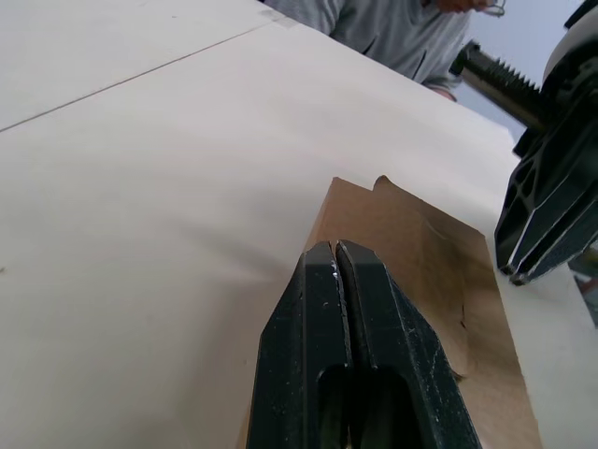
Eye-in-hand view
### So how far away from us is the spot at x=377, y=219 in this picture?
13.1 centimeters

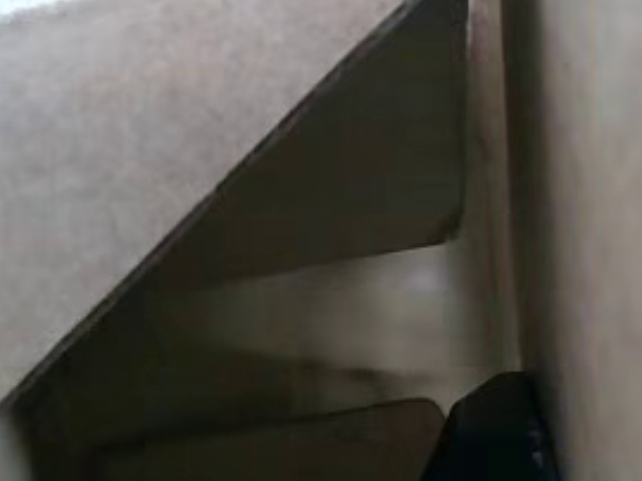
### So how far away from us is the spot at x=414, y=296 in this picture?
11.5 centimeters

